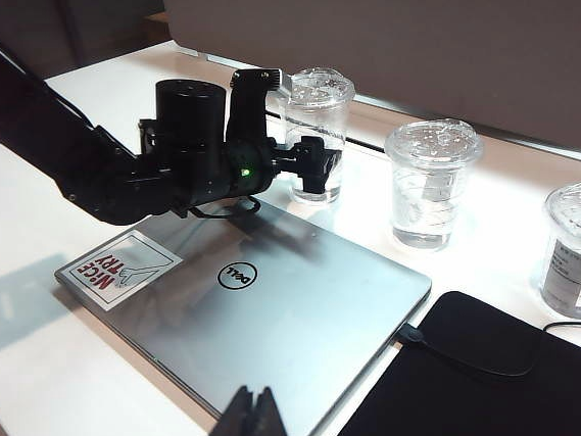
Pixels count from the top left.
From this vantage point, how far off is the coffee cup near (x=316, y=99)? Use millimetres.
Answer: 523 mm
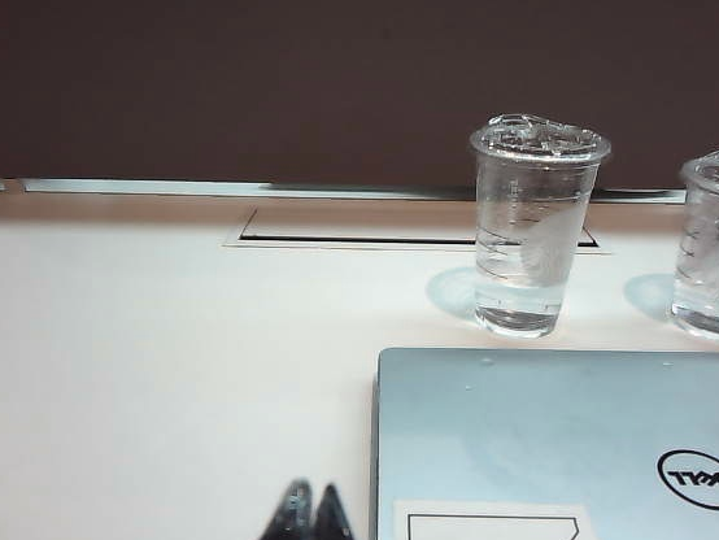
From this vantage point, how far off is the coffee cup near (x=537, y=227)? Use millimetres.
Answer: 404 mm
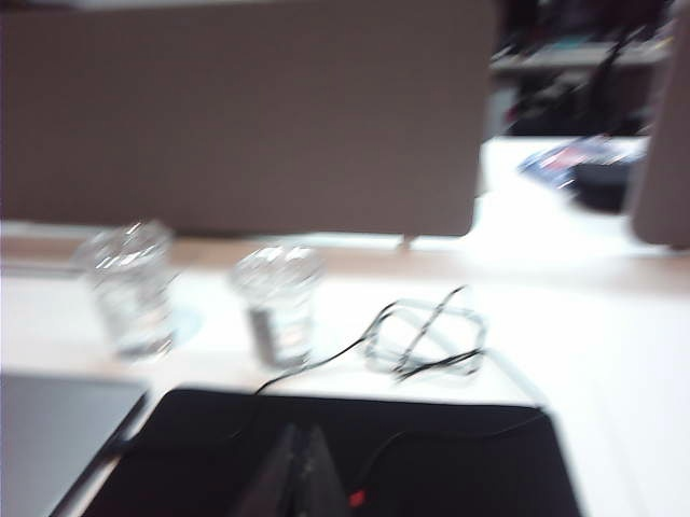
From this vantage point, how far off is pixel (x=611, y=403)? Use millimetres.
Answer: 453 mm
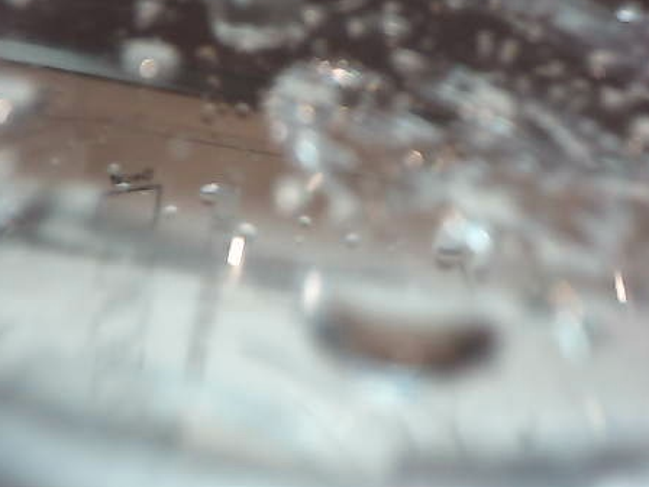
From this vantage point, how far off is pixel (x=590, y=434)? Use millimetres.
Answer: 240 mm
